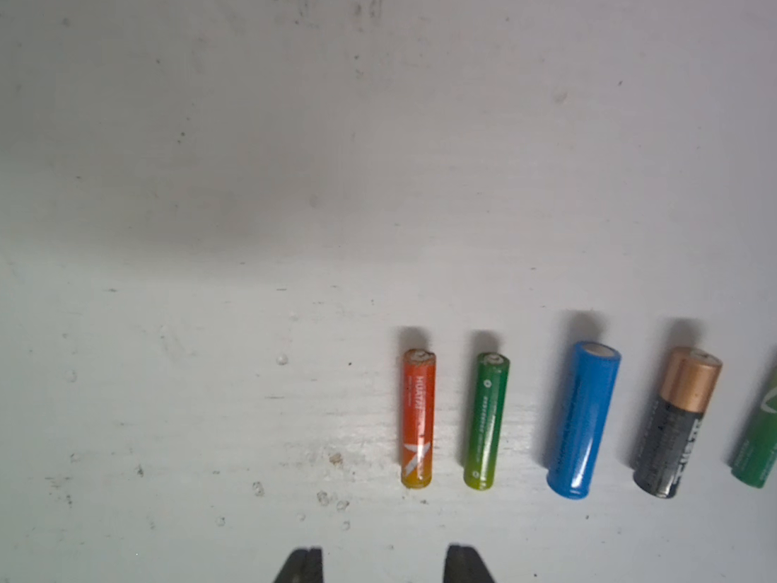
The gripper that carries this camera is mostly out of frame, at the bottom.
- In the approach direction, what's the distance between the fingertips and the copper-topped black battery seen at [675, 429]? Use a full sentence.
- Looking down the gripper's axis, the fingertips are behind the copper-topped black battery seen at [675, 429] by 5.9 cm.
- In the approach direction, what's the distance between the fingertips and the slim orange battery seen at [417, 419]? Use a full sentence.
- Looking down the gripper's axis, the fingertips are behind the slim orange battery seen at [417, 419] by 5.3 cm.
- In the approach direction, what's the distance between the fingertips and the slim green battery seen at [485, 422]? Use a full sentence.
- Looking down the gripper's axis, the fingertips are behind the slim green battery seen at [485, 422] by 5.5 cm.
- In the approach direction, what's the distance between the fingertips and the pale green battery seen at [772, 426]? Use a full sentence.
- Looking down the gripper's axis, the fingertips are behind the pale green battery seen at [772, 426] by 6.7 cm.
